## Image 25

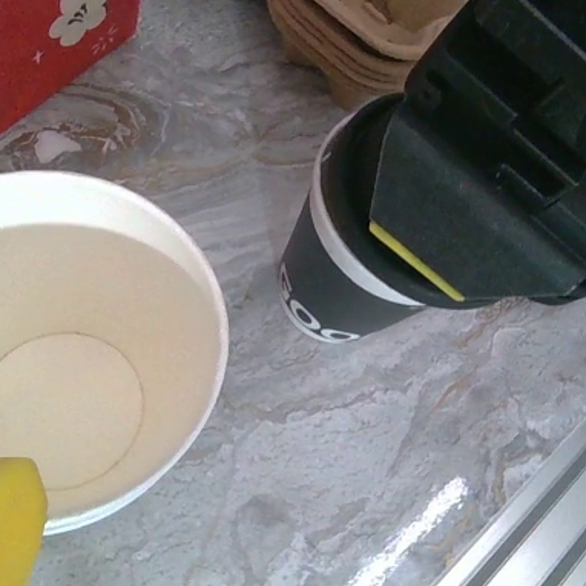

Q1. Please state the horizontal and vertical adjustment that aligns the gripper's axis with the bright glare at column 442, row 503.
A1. 53mm to the right, then 174mm down.

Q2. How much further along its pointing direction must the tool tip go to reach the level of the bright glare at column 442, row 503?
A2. About 160mm.

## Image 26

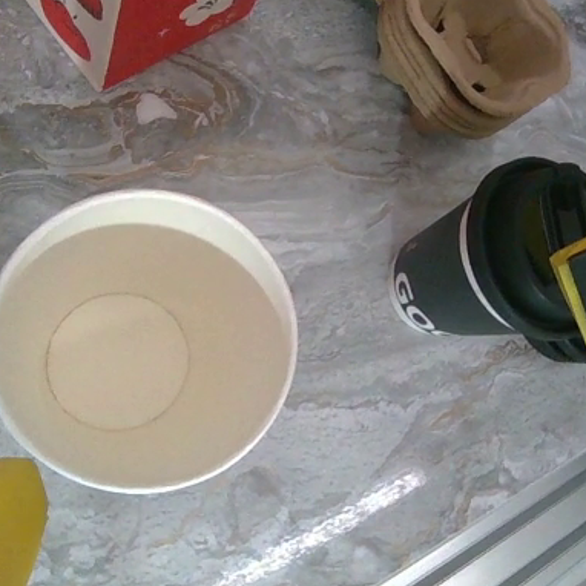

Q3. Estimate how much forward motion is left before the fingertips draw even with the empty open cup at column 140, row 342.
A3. About 164mm.

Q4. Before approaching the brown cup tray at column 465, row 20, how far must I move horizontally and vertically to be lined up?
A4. 82mm to the right, then 47mm up.

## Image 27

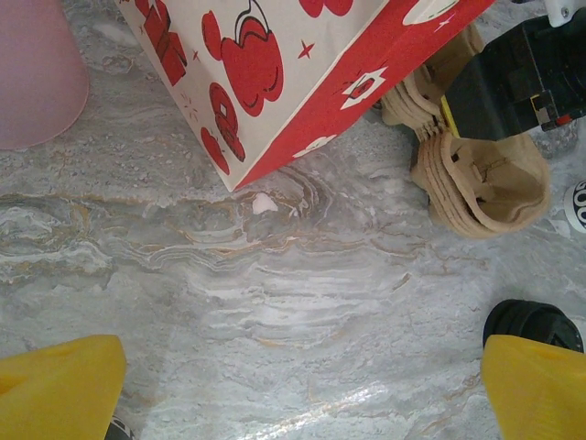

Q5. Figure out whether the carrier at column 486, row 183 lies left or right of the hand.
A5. Right.

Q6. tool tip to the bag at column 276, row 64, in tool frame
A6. 12mm to the left, then 66mm up, then 100mm forward.

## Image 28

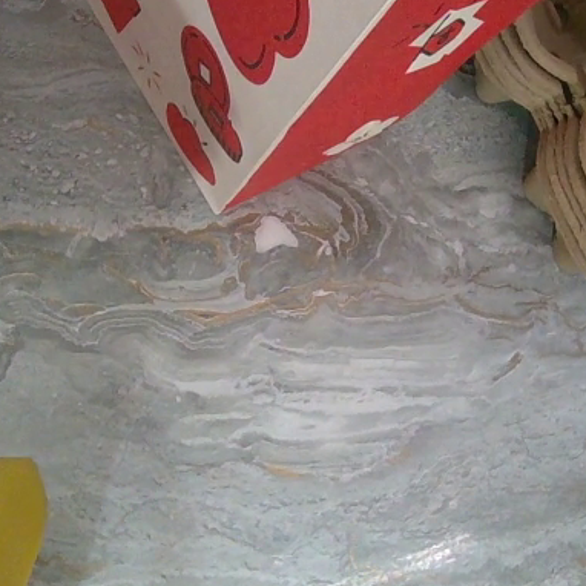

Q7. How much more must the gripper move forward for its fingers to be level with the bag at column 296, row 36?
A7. About 101mm.

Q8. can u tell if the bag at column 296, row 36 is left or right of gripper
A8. Left.

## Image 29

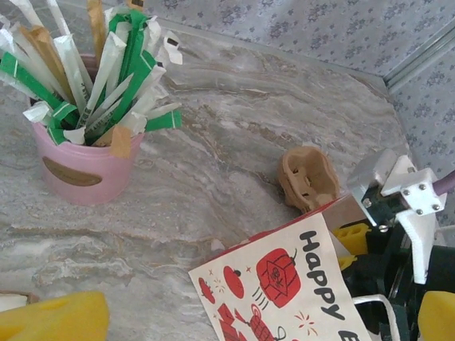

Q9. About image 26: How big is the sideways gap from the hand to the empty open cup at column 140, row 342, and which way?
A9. 92mm to the left.

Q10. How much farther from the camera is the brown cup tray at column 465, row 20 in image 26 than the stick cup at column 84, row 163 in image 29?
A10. 104mm.

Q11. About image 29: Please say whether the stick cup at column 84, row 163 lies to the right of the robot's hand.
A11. No.

